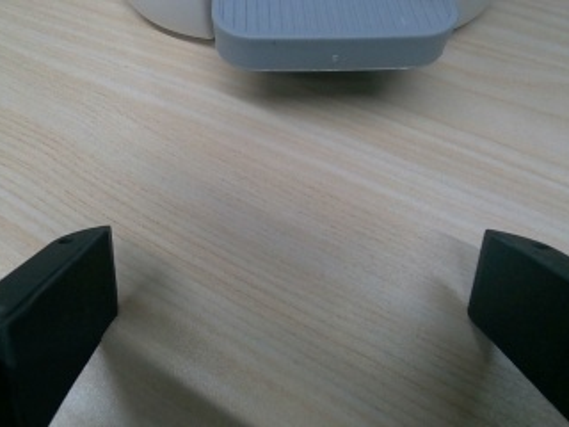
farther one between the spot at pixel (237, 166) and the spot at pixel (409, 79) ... The spot at pixel (409, 79)
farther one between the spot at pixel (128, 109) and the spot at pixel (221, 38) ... The spot at pixel (128, 109)
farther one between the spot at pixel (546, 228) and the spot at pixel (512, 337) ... The spot at pixel (546, 228)
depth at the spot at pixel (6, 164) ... 4.5 inches
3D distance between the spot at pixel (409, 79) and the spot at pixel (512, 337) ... 3.8 inches
